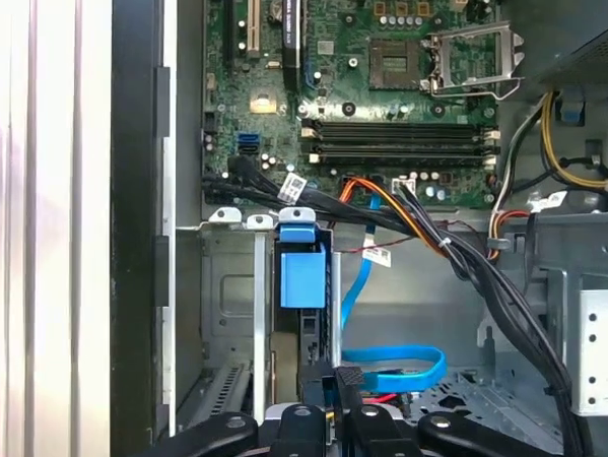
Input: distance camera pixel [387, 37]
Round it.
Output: 34 centimeters.
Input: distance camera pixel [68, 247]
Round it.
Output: 35 centimeters.
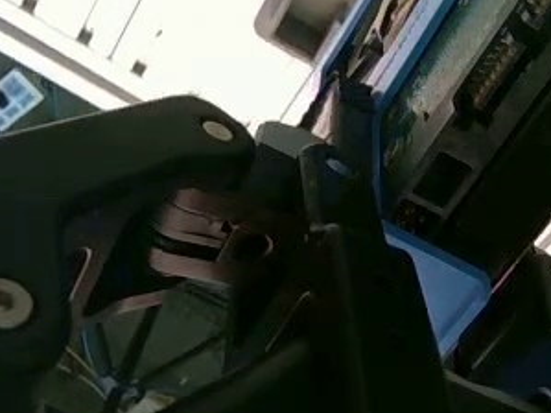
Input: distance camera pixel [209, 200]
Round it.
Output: 11 centimeters.
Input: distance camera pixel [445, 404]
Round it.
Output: 8 centimeters.
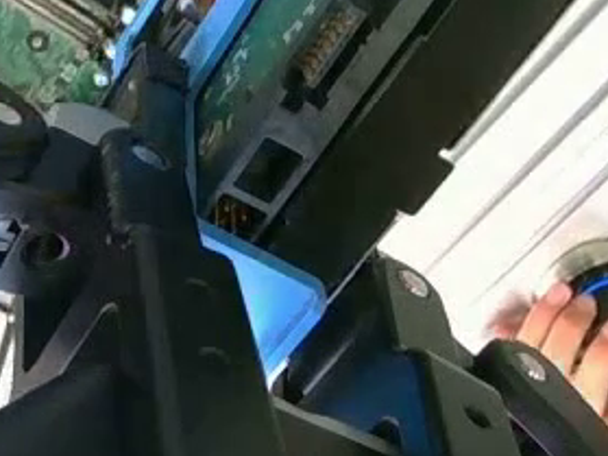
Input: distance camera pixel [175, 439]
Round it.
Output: 7 centimeters.
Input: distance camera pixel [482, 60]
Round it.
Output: 12 centimeters.
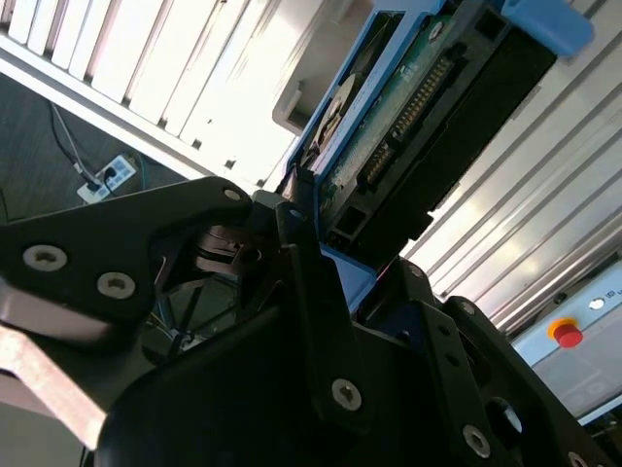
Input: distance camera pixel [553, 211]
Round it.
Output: 44 centimeters.
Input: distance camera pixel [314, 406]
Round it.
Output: 6 centimeters.
